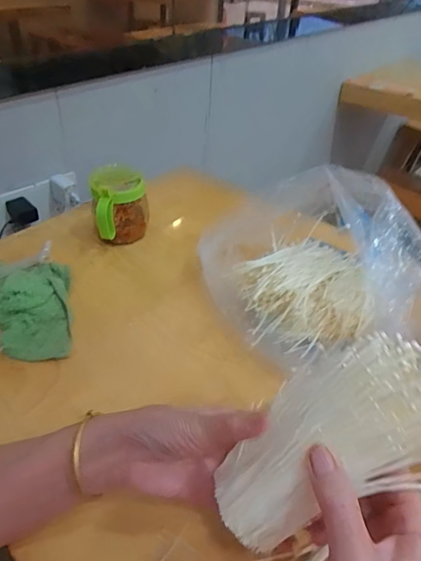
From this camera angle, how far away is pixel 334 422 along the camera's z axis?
0.246 m

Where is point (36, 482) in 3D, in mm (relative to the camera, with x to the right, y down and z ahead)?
(-124, 145, 291)

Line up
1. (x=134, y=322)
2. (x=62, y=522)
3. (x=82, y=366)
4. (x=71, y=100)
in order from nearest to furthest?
1. (x=62, y=522)
2. (x=82, y=366)
3. (x=134, y=322)
4. (x=71, y=100)

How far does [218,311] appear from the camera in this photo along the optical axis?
1.600 ft

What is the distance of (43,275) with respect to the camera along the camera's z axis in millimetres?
520

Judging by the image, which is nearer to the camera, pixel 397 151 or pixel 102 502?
pixel 102 502

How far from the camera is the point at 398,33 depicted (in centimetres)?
162.9

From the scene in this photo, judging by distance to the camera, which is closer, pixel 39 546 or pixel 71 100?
pixel 39 546

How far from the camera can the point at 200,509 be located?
34.4cm

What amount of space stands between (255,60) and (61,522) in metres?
1.040

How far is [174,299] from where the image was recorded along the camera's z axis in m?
0.535

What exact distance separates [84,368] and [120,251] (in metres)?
0.229

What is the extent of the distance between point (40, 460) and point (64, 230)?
41.6 cm

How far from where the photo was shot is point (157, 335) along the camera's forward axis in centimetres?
48.6

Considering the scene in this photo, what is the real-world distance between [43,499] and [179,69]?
2.782 ft

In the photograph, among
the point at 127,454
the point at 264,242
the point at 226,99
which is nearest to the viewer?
the point at 127,454

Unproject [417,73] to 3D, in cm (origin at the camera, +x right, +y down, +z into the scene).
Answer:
(80.1, -80.4, 163.6)

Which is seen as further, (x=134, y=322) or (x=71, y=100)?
(x=71, y=100)

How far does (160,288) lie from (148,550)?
31.1 centimetres

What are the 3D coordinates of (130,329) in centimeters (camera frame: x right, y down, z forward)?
(-9.7, 5.9, 49.7)

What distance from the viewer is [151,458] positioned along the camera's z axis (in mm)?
284

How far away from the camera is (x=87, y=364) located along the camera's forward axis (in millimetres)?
450

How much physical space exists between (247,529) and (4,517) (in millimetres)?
172
